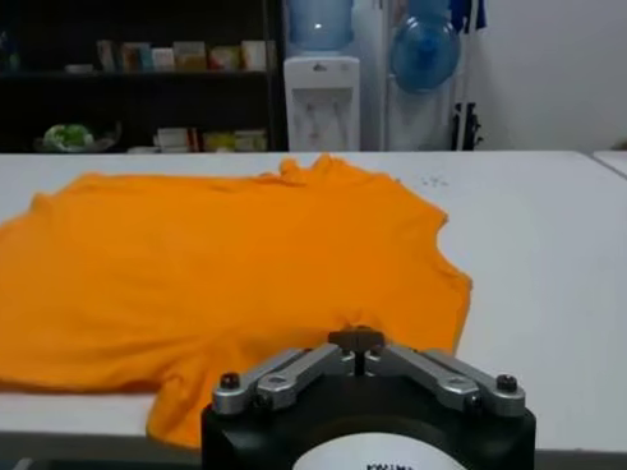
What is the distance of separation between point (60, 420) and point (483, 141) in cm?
215.7

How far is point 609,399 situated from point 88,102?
240.0 centimetres

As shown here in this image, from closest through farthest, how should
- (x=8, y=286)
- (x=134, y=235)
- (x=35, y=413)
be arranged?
(x=35, y=413) → (x=8, y=286) → (x=134, y=235)

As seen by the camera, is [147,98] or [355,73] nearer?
[355,73]

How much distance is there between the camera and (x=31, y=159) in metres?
0.81

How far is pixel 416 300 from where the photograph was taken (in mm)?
351

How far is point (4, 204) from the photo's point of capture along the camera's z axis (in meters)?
0.60

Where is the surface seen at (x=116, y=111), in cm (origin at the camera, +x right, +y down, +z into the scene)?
(-97.7, -61.4, 212.6)

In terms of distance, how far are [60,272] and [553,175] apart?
661 mm

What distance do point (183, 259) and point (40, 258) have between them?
6.15 inches

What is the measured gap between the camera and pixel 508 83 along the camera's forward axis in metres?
1.94

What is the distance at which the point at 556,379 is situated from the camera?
27.0 cm

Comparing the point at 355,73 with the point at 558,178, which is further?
the point at 355,73

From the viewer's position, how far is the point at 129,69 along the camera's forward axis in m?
1.96

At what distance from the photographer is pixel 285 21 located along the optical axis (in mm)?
1887

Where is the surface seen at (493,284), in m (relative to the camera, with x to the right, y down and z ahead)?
(0.165, 0.045, 0.372)

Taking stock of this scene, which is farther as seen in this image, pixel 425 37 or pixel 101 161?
pixel 425 37

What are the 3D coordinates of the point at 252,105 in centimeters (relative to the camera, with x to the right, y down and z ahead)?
(-29.4, -62.8, 204.5)

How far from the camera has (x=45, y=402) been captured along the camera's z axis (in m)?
0.28

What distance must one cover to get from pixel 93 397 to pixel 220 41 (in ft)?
6.57

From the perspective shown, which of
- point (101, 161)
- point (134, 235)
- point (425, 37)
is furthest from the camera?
point (425, 37)

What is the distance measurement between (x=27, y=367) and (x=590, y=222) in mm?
566

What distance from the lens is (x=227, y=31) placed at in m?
1.96
